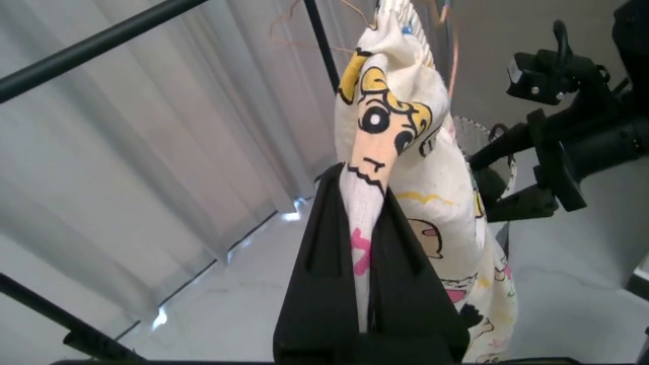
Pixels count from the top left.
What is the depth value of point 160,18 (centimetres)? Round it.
64cm.

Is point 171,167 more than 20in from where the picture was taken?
Yes.

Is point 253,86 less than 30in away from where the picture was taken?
No.

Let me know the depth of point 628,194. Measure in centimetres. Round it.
123cm.

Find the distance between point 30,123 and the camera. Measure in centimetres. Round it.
103cm.

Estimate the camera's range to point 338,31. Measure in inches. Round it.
63in.

